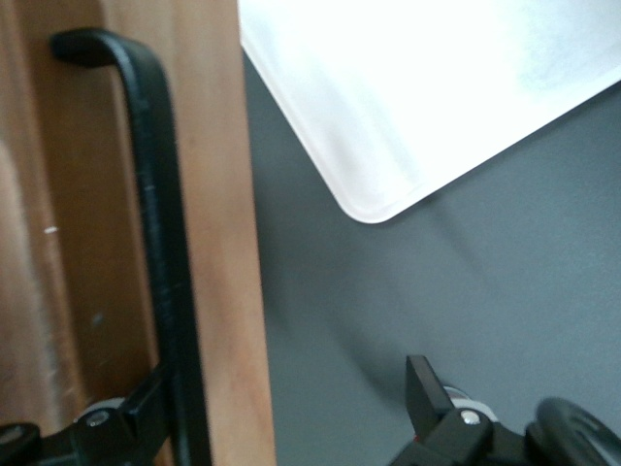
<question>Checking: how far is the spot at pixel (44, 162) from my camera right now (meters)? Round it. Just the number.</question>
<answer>0.11</answer>
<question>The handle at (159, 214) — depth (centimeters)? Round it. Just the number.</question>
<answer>11</answer>
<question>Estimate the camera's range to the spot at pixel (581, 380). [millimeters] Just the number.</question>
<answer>312</answer>
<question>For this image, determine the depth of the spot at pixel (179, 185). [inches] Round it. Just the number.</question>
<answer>5</answer>
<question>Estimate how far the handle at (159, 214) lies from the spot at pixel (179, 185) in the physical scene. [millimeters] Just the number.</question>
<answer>12</answer>
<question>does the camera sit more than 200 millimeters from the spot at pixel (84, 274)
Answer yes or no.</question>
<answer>No.</answer>
